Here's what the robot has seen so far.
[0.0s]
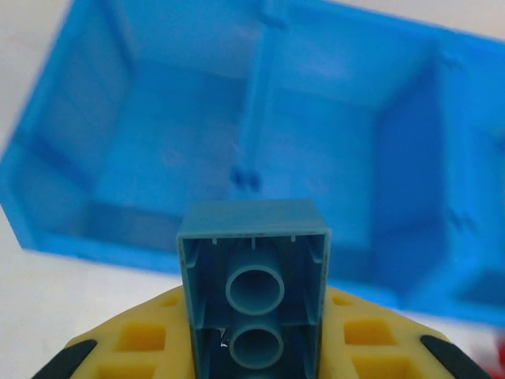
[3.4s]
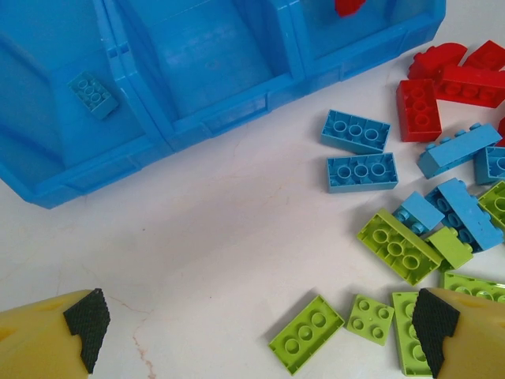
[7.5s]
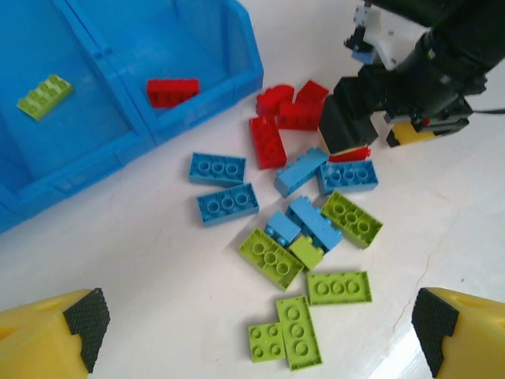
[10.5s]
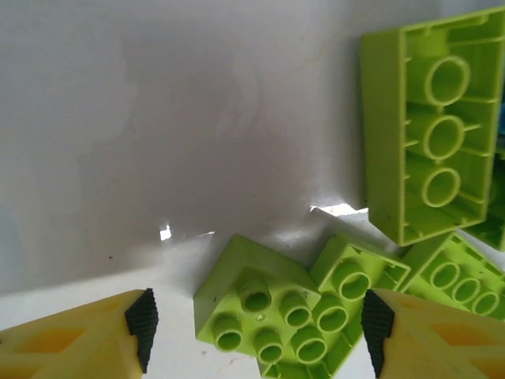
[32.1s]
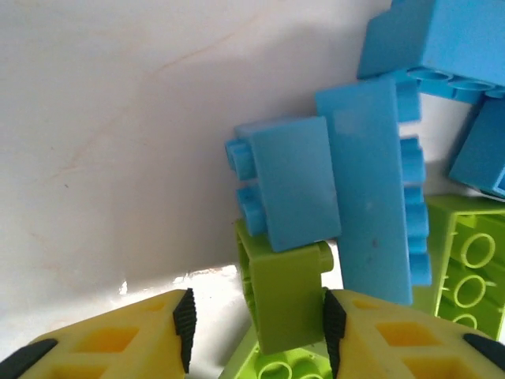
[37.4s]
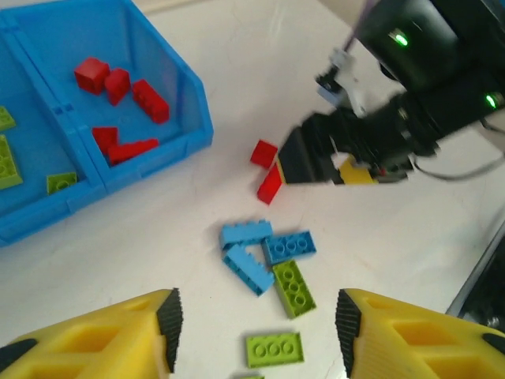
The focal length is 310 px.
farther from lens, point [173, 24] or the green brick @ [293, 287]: Point [173, 24].
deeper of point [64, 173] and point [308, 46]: Point [308, 46].
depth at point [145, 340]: 3 inches.
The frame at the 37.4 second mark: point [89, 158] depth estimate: 13 inches.
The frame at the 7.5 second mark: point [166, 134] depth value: 14 inches.
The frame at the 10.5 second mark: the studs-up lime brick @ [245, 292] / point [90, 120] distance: 3 inches.
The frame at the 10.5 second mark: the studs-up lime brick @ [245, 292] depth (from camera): 4 inches.
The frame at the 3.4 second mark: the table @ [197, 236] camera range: 13 inches.
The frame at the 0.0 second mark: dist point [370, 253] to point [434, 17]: 13 inches.
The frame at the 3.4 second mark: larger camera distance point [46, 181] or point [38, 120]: Point [38, 120].
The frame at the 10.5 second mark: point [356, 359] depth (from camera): 6 inches.
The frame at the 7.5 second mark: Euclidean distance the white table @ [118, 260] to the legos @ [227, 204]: 5 inches.
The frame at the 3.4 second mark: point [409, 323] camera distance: 10 inches.
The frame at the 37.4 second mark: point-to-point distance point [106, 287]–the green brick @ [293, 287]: 9 inches.
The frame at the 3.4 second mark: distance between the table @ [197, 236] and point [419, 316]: 10 inches.
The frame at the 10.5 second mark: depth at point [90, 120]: 3 inches.
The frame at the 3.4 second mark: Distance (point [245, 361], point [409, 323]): 6 inches.
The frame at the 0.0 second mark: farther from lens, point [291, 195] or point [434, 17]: Point [434, 17].
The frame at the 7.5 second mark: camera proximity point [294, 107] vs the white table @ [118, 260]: The white table @ [118, 260].
